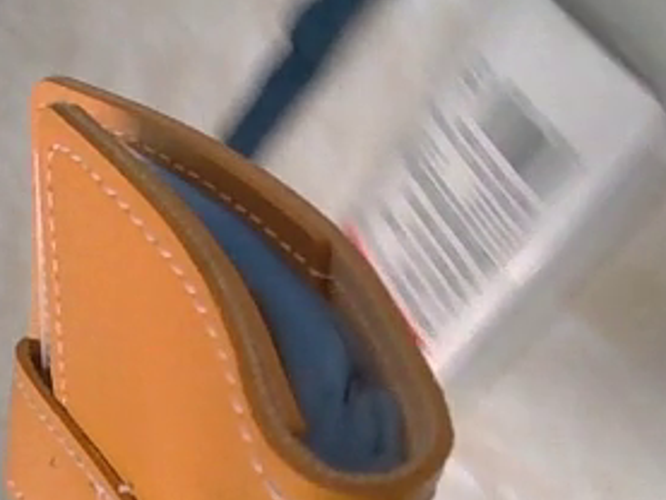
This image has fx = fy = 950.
In this image, is the spot at pixel x=167, y=280 over 4 cm away from the camera?
[1] Yes [2] No

[1] Yes

The spot at pixel x=49, y=61 is less than 100 cm from camera, true?
[1] Yes [2] No

[1] Yes

Is the spot at pixel x=150, y=412 nearer the camera than the spot at pixel x=419, y=438 is?
[1] Yes [2] No

[2] No

Along the viewing direction, how far away is the spot at pixel x=205, y=114?
[1] 73.3 cm [2] 39.7 cm

[2] 39.7 cm

depth from camera for the spot at pixel x=162, y=361
[1] 8.9 cm [2] 19.6 cm

[1] 8.9 cm

